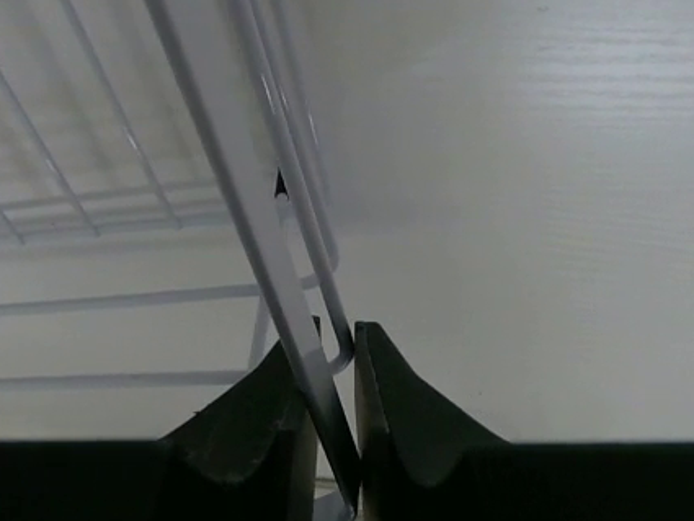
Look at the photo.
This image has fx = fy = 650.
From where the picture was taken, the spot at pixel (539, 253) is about 22.1 cm away.
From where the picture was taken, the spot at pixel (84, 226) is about 23.8 cm away.
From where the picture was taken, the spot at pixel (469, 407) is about 28.4 cm away.
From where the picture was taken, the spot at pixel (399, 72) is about 18.2 cm away.
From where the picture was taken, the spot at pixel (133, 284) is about 25.8 cm away.
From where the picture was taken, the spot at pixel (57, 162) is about 22.0 cm away.
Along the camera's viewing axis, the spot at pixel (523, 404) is 27.8 cm out.
